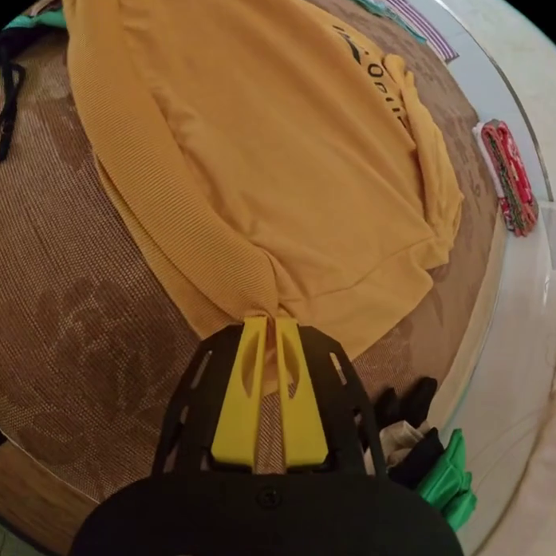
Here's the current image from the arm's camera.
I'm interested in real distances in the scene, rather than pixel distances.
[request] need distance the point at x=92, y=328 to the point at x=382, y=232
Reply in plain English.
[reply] Straight-line distance, the point at x=92, y=328 to the point at x=382, y=232: 30.1 cm.
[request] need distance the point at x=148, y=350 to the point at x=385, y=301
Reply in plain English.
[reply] Straight-line distance, the point at x=148, y=350 to the point at x=385, y=301: 24.6 cm.
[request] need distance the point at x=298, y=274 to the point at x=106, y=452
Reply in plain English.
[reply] Straight-line distance, the point at x=298, y=274 to the point at x=106, y=452: 22.6 cm.
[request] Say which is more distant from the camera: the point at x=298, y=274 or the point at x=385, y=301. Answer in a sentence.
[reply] Given the point at x=298, y=274 and the point at x=385, y=301, the farther one from the lens is the point at x=385, y=301.
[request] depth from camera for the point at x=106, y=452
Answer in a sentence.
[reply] The distance from the camera to the point at x=106, y=452 comes out to 11.0 cm.
